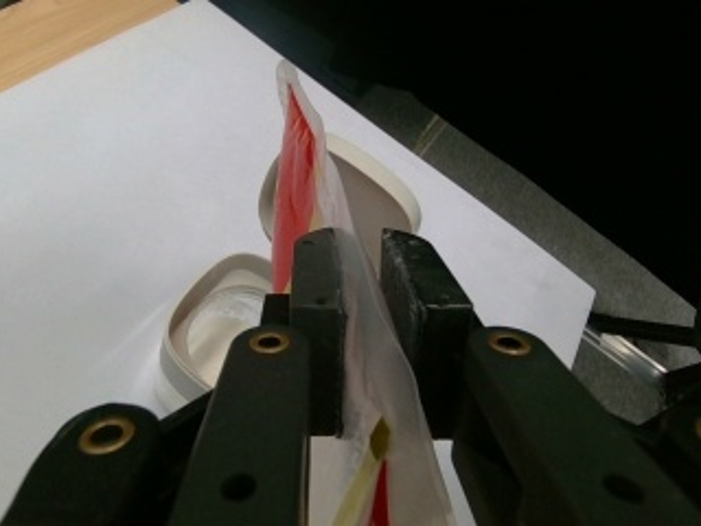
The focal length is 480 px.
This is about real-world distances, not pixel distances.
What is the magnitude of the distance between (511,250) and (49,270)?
0.389 metres

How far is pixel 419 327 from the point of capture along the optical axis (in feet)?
0.263

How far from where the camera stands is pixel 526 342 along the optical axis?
0.250 ft

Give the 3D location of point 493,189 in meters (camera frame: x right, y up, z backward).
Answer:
(0.437, 0.225, -1.497)

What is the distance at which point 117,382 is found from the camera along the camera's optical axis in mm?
285

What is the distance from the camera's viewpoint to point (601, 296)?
147.2 centimetres

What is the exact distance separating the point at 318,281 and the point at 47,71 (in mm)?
407

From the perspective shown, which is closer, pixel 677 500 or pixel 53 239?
pixel 677 500

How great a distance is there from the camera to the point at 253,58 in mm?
464

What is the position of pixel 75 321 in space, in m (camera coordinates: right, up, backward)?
(-0.177, -0.037, -0.292)

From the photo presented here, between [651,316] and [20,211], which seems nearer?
[20,211]

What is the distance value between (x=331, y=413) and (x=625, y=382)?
5.004 feet

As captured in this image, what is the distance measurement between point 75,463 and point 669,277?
5.016 ft

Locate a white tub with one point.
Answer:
(213, 329)

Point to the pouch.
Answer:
[296,176]

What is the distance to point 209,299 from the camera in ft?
0.798

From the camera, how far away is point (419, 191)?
0.457 meters

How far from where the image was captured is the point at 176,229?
0.349 meters

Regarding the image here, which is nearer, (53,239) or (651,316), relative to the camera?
(53,239)
